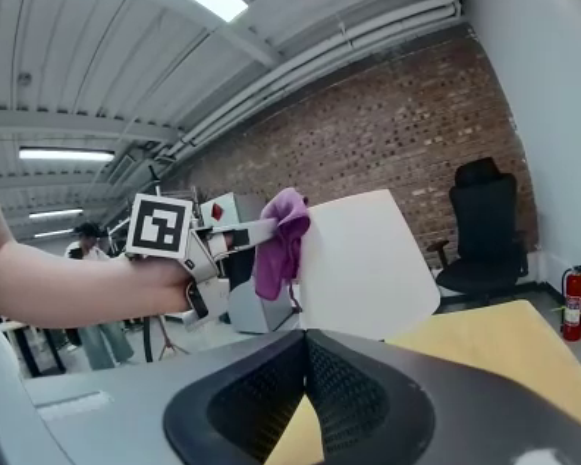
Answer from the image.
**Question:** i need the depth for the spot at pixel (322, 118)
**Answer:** approx. 6.9 feet

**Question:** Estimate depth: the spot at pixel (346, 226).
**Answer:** approx. 0.9 feet

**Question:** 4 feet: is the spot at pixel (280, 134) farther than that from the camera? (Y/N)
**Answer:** Y

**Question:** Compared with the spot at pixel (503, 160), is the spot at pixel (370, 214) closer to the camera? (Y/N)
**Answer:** Y

